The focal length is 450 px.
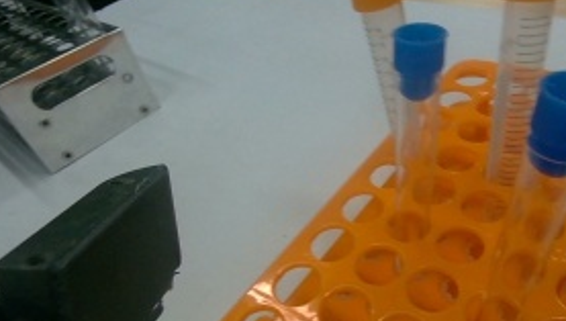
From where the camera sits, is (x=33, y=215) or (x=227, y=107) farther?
(x=227, y=107)

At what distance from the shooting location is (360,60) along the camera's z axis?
1.274 ft

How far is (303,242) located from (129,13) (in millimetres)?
542

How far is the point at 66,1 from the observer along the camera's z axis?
0.36 m

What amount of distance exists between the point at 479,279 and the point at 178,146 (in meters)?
0.26

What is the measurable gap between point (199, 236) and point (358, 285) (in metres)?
0.14

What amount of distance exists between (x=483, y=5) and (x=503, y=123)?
35.2 centimetres

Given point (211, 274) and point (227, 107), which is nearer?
point (211, 274)

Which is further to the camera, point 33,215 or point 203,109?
point 203,109

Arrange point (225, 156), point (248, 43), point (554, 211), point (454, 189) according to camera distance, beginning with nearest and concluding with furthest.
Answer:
point (554, 211), point (454, 189), point (225, 156), point (248, 43)

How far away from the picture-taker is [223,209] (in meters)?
0.29

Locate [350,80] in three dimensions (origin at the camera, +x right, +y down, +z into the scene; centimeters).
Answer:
(5.6, -6.5, 36.7)

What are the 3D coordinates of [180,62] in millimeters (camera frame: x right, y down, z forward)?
(-101, -98, 473)

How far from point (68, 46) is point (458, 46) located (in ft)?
1.01

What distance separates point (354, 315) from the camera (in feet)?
0.51

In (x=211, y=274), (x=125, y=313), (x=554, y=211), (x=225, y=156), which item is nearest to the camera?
(x=125, y=313)

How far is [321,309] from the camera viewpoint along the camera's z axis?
0.16 metres

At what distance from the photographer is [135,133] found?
1.264ft

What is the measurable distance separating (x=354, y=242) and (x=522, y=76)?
0.292 ft

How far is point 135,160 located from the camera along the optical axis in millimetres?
355

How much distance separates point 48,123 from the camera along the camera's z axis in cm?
35.4

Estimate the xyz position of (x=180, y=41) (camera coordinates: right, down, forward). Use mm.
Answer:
(-110, -130, 517)

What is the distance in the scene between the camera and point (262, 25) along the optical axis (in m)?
0.50
